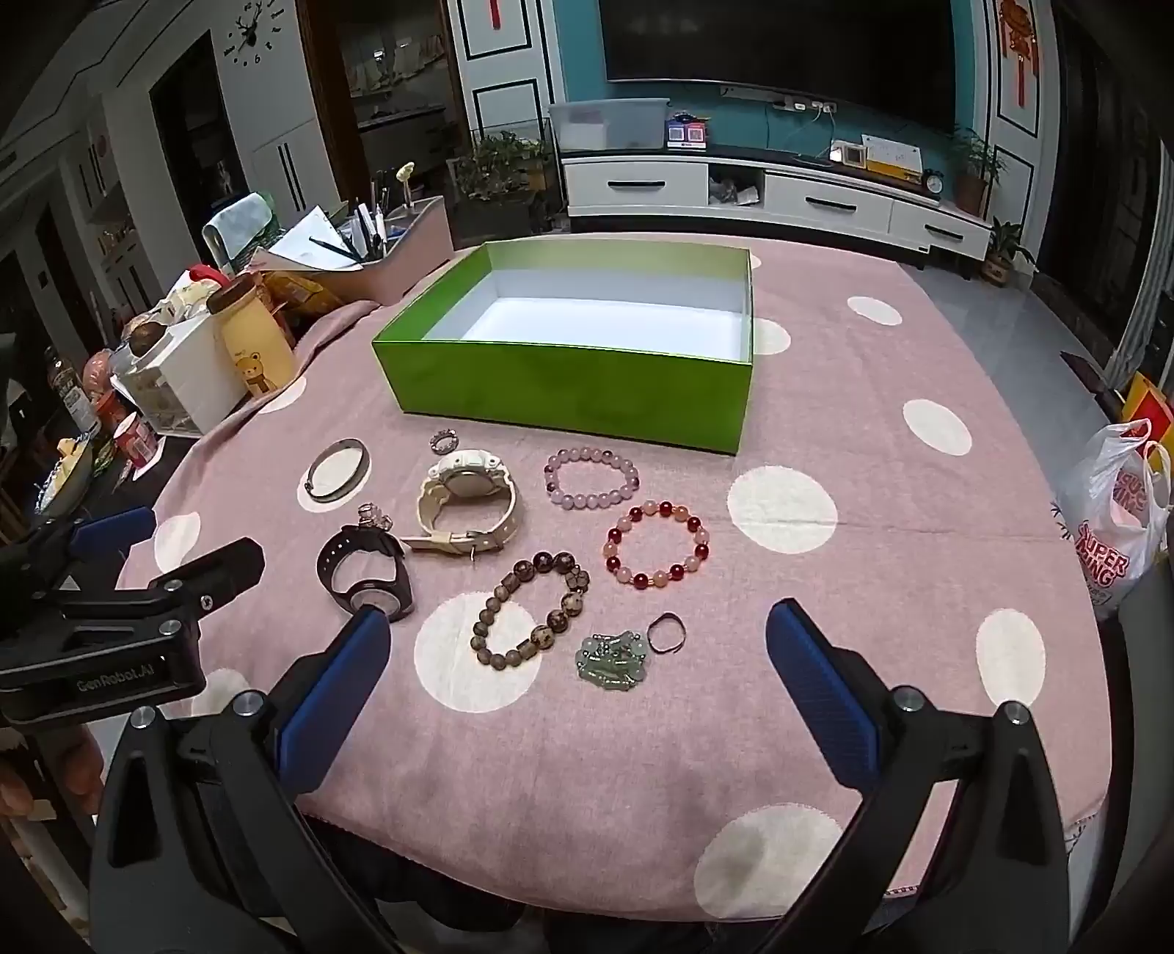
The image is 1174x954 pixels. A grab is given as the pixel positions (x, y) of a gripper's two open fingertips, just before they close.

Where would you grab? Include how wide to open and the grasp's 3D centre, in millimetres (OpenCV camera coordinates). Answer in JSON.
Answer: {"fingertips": [[565, 651], [663, 659]], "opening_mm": 49, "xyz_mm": [16, 89, 212]}

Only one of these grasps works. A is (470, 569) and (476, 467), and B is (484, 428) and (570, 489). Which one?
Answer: A

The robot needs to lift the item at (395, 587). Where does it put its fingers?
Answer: [[357, 521], [413, 613]]

